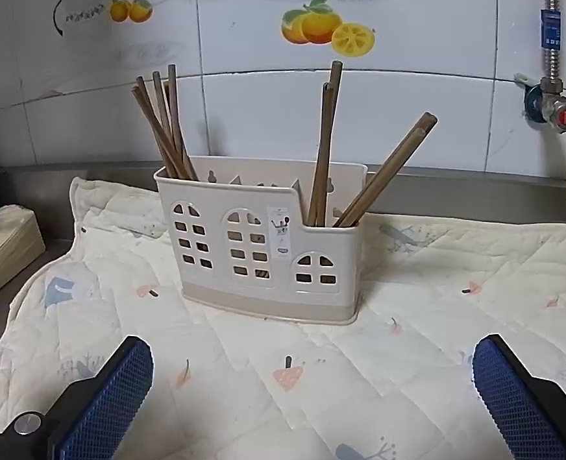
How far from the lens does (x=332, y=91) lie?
0.766 ft

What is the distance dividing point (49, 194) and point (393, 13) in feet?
1.777

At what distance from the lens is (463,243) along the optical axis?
1.366 ft

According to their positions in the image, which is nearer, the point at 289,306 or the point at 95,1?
the point at 289,306

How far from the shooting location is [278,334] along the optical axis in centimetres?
37.3

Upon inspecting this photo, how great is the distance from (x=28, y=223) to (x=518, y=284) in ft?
2.196

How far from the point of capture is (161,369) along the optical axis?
13.24 inches

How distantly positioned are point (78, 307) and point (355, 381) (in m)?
0.313

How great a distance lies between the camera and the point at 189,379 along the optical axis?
326 millimetres

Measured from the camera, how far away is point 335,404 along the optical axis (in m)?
0.294

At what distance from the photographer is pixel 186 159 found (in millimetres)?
401

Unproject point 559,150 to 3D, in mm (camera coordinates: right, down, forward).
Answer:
(316, -92, 374)

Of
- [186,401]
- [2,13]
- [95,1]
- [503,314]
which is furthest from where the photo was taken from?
[2,13]

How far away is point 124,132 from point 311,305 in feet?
1.112

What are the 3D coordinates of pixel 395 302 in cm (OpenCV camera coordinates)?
(11.6, 7.5, 40.0)

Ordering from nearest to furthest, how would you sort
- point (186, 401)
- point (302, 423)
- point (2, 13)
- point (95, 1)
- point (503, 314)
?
point (302, 423), point (186, 401), point (503, 314), point (95, 1), point (2, 13)

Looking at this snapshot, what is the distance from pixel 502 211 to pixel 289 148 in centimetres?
25.7

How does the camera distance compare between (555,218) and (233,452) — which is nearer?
(233,452)

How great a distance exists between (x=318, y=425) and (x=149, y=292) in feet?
0.816

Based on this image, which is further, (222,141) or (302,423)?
(222,141)

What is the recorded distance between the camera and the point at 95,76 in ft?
1.537

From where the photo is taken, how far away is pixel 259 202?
1.088 ft

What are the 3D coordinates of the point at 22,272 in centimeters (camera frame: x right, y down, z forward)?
(-39.0, 6.4, 50.2)
